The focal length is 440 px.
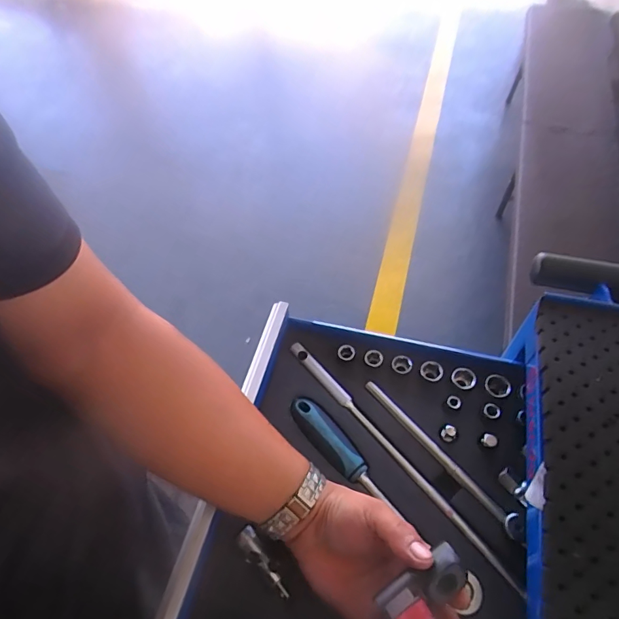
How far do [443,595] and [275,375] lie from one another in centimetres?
27.0

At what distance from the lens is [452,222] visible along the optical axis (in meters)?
1.852

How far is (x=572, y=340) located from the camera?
0.406 m

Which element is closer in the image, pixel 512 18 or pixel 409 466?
pixel 409 466

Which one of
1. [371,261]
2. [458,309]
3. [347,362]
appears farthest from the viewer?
[371,261]

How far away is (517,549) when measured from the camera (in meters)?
0.386

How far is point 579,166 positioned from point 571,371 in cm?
131.8

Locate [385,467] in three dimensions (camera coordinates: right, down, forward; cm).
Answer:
(7.5, 15.7, 43.4)

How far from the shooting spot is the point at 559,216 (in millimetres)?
1534

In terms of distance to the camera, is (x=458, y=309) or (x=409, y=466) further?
(x=458, y=309)

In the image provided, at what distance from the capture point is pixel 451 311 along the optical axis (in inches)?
66.60

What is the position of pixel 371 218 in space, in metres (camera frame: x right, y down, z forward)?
(0.298, -0.437, 2.098)

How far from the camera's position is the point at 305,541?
366 mm

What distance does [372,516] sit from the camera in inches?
13.40

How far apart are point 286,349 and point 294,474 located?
0.174 meters

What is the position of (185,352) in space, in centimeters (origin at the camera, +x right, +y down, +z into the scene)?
(-10.1, 3.5, 35.6)

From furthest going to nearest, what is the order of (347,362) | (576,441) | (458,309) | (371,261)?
(371,261)
(458,309)
(347,362)
(576,441)

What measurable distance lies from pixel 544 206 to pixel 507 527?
145.7cm

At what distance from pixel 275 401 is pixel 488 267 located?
1439mm

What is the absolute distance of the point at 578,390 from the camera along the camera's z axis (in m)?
0.372

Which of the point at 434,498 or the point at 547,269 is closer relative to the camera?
the point at 434,498

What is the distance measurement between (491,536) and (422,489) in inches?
2.73

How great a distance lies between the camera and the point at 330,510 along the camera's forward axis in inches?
14.41
